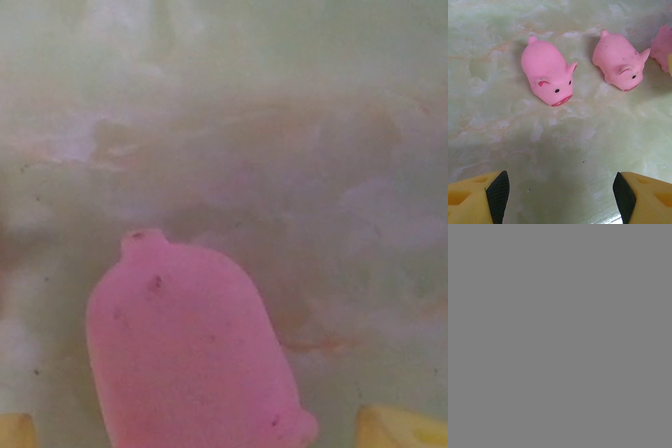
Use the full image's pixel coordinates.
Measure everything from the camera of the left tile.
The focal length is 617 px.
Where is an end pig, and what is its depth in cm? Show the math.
Location: (196, 395)
Edges: (96, 385), (291, 372)
Span in pixels = √((291 − 96)² + (385 − 372)²) = 195 px
Actual span ≈ 3.0 cm
Distance from the camera = focal length × actual span / span in pixels = 617 × 3.0 / 195 = 9.5 cm
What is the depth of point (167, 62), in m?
0.117
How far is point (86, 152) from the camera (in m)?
0.117
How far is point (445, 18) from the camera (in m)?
0.113
